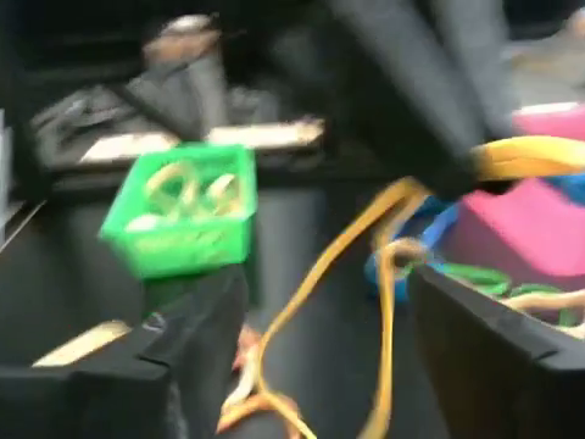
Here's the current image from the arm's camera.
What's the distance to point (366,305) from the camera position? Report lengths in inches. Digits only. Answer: 11.7
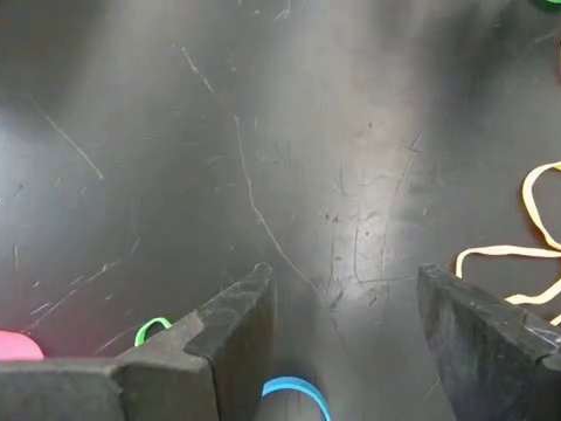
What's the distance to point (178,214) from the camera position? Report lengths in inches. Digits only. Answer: 8.7
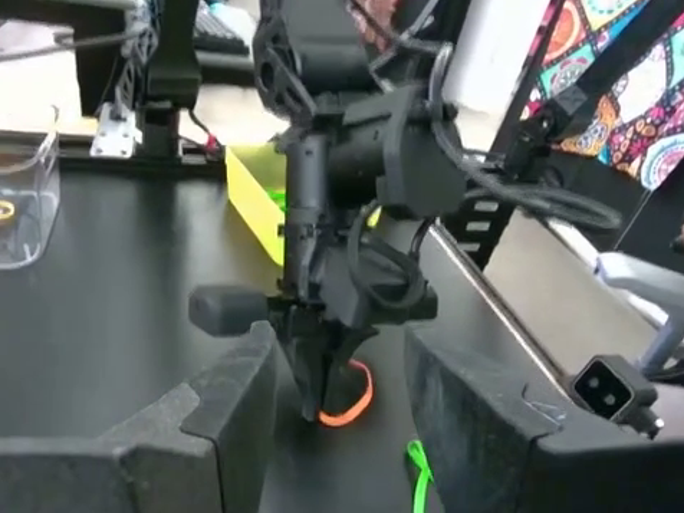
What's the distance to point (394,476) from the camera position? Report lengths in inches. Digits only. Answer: 12.9
